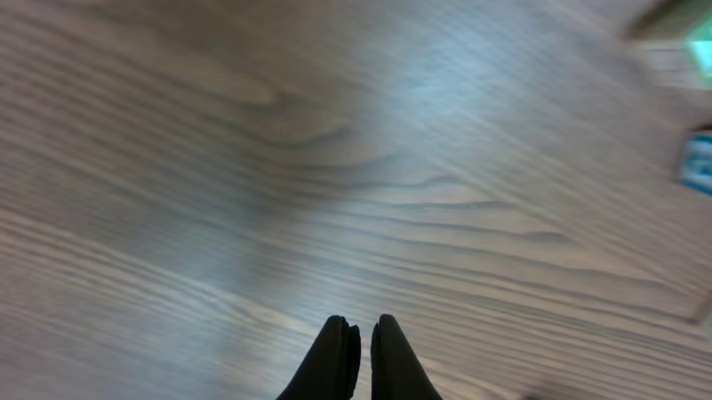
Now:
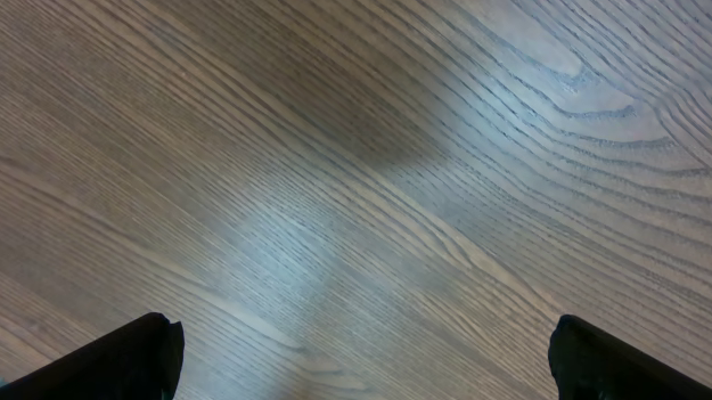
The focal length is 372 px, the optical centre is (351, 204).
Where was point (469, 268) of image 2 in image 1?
[256, 324]
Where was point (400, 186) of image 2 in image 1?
[140, 256]
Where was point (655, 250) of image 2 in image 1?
[437, 265]
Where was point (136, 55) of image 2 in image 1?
out of view
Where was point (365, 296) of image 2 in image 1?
[160, 375]
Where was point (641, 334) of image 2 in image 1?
[460, 349]
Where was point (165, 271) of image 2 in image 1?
out of view
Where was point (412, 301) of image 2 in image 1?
[212, 369]
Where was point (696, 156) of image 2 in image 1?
[437, 163]
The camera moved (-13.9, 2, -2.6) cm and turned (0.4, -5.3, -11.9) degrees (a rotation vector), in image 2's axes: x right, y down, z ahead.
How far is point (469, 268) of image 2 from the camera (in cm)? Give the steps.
Same point in image 1: (256, 324)
Lens distortion: small
Without the rotation = (256, 324) rotated by (-0.4, 5.3, 11.9) degrees = (269, 306)
Disparity in x = 269 − 469 = -200 px
Pixels from centre = 269 − 351 = -82 px
Depth = (focal length × move right − pixels from centre × move ahead) / disparity = (372 × (-13.9) − (-82) × (-2.6)) / (-200) = (-5170.8 − 213.2) / (-200) = -5384 / (-200) = 26.9 cm
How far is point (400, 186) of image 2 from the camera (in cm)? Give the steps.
Same point in image 1: (140, 256)
Lens distortion: small
Without the rotation = (140, 256) rotated by (-0.4, 5.3, 11.9) degrees = (177, 217)
Disparity in x = 177 − 400 = -223 px
Pixels from centre = 177 − 351 = -174 px
Depth = (focal length × move right − pixels from centre × move ahead) / disparity = (372 × (-13.9) − (-174) × (-2.6)) / (-223) = (-5170.8 − 452.4) / (-223) = -5623.2 / (-223) = 25.2 cm
